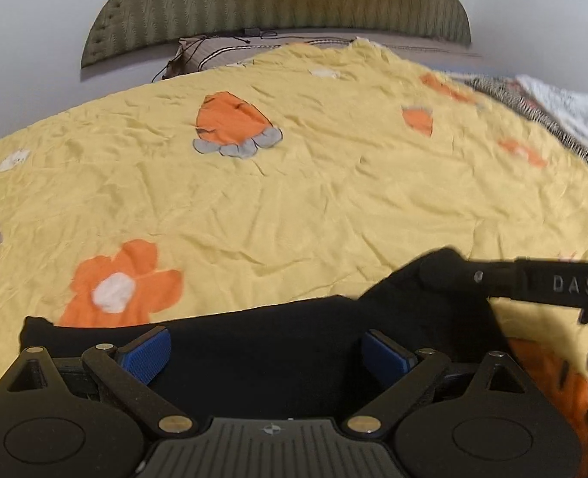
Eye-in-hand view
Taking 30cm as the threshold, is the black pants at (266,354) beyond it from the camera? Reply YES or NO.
NO.

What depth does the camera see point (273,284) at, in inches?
~8.3in.

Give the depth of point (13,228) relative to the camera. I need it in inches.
~9.4in.

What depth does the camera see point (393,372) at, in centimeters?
~10.3cm.

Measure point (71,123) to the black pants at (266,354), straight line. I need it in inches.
~20.2in.

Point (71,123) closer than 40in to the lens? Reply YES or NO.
YES.

